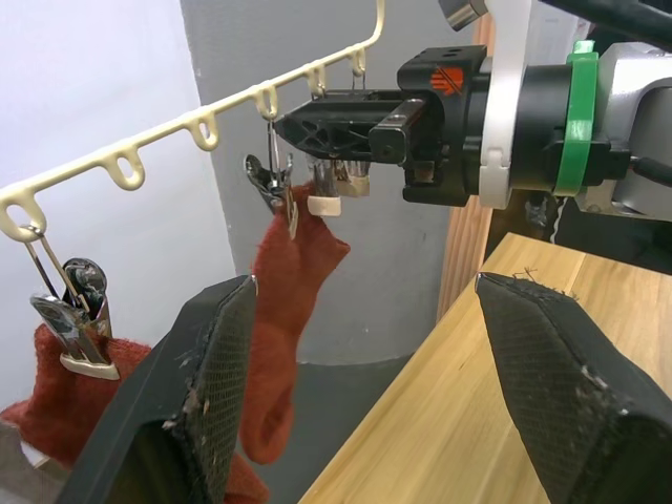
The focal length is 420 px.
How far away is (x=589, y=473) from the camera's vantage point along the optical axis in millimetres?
60

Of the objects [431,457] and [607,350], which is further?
[431,457]

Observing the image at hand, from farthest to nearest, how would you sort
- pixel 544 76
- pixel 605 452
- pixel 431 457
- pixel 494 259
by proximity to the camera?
pixel 494 259
pixel 431 457
pixel 544 76
pixel 605 452

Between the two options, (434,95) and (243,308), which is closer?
(243,308)

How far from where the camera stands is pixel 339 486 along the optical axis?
0.283 m

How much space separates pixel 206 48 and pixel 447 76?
81.5 centimetres

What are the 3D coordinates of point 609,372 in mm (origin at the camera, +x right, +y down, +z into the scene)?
(41, 18, 60)

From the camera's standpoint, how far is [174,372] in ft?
0.207

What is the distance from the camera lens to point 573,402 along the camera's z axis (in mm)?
63

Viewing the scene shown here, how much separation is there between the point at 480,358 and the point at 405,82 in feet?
0.951

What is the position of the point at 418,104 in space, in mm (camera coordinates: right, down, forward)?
(32, -54, 149)

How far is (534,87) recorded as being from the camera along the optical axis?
0.454ft

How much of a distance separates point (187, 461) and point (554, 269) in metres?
0.519

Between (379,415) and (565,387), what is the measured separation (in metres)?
0.285

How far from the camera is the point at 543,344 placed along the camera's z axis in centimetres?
7.2

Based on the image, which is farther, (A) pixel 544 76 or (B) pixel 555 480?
(A) pixel 544 76

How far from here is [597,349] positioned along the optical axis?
0.212 feet

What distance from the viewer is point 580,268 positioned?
1.594 feet

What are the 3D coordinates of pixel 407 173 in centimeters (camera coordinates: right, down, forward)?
(3.1, -3.3, 16.9)

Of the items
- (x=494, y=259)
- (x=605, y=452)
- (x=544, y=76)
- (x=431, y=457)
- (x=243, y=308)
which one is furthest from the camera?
(x=494, y=259)

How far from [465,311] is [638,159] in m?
0.317

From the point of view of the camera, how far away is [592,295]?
0.443 m

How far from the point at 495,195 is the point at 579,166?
2.9 cm
